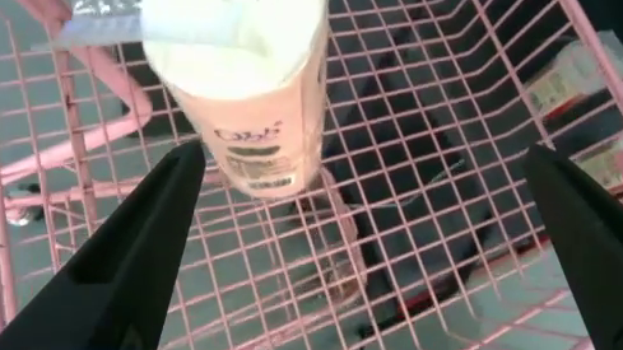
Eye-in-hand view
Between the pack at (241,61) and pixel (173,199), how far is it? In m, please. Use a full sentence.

The actual distance between pixel (173,199) and the pack at (241,61) is close to 0.064 m.

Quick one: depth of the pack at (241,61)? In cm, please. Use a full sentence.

The pack at (241,61) appears at a camera distance of 15.2 cm.

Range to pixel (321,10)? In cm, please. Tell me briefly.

Pixel (321,10) sits 16.1 cm from the camera.

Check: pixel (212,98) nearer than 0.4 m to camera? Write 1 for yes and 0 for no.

1

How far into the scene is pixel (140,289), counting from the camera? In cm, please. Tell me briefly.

The camera sees pixel (140,289) at a depth of 9.0 cm.

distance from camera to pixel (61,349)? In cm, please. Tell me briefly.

In camera coordinates, pixel (61,349) has a depth of 6.9 cm.

